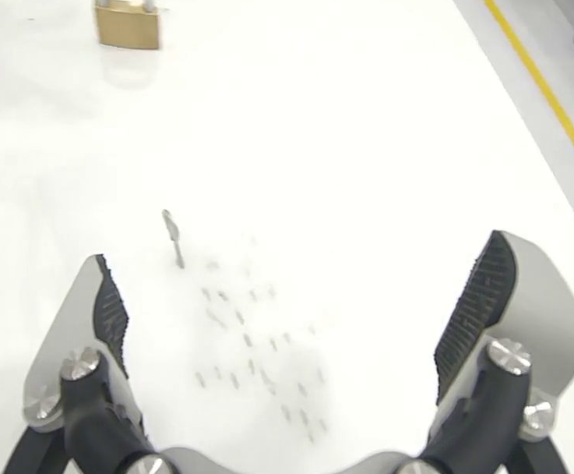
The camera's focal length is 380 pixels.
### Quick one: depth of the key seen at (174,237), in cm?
approx. 22.5cm

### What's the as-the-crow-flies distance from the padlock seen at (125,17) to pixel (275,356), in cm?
approx. 25.7cm

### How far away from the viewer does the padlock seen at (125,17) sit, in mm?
approx. 256mm

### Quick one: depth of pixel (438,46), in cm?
approx. 38.7cm

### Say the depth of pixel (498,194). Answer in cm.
approx. 32.9cm

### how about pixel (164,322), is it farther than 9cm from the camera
yes

